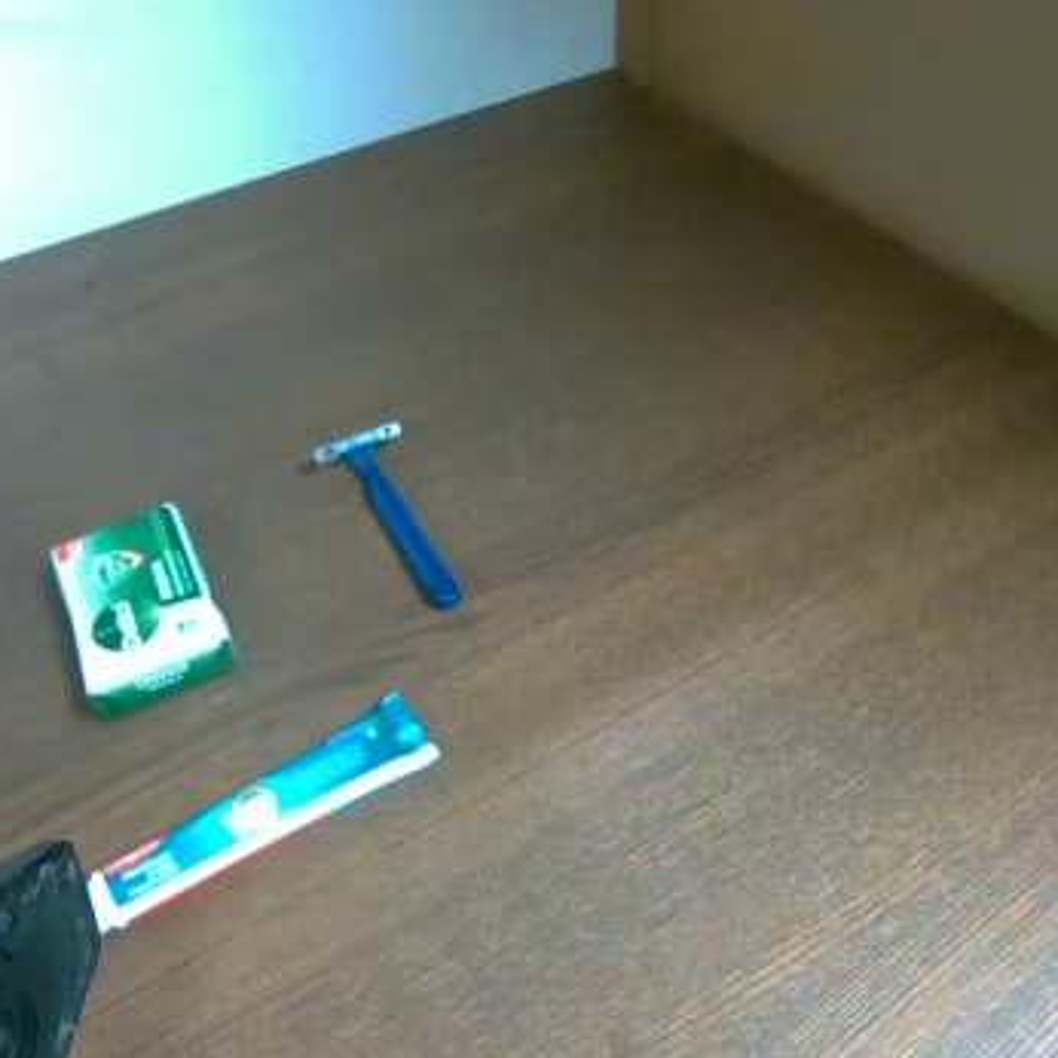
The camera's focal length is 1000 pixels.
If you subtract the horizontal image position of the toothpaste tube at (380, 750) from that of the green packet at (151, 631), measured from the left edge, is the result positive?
No.

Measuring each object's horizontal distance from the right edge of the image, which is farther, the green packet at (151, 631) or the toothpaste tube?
The green packet.

